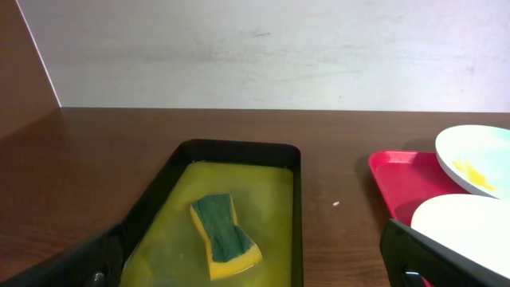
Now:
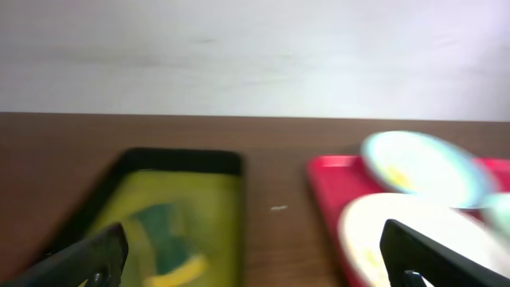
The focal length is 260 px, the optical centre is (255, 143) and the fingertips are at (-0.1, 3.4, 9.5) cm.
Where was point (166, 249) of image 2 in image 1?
[223, 237]
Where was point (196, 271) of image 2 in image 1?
[253, 260]
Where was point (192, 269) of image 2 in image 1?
[250, 258]
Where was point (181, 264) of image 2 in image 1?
[240, 252]
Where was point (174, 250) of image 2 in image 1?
[231, 239]
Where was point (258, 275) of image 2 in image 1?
[316, 270]
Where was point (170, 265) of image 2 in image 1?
[229, 252]
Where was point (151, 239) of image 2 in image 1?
[206, 227]
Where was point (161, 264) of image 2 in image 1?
[218, 251]
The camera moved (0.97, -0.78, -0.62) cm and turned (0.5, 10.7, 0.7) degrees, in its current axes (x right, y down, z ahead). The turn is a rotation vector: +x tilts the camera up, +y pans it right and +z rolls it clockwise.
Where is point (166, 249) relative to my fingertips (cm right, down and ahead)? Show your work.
Match in image 1: (223, 237)
Lens distortion: small
Without the rotation = (223, 237) rotated by (-0.5, -10.7, -0.7) degrees = (173, 244)
Parallax in x = 173 - 166 = 7 px, too small to triangulate
Depth by eye ~ 25.5 cm
Right of the camera = (x - centre x) * depth / focal length = (166 - 255) * 25.5 / 260 = -8.7 cm
Down from the camera = (y - centre y) * depth / focal length = (249 - 143) * 25.5 / 260 = 10.4 cm
From the fingertips = (right, down, depth) - fingertips = (-8.7, 10.4, 25.5) - (-0.1, 3.4, 9.5) = (-8.6, 7.0, 16.0) cm
Between the fingers? no
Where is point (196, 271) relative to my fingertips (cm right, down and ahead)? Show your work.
Match in image 1: (253, 260)
Lens distortion: small
Without the rotation = (253, 260) rotated by (-0.5, -10.7, -0.7) degrees = (205, 265)
Parallax in x = 205 - 196 = 9 px, too small to triangulate
Depth by eye ~ 25.6 cm
Right of the camera = (x - centre x) * depth / focal length = (196 - 255) * 25.6 / 260 = -5.8 cm
Down from the camera = (y - centre y) * depth / focal length = (271 - 143) * 25.6 / 260 = 12.6 cm
From the fingertips = (right, down, depth) - fingertips = (-5.8, 12.6, 25.6) - (-0.1, 3.4, 9.5) = (-5.7, 9.2, 16.1) cm
Between the fingers? no
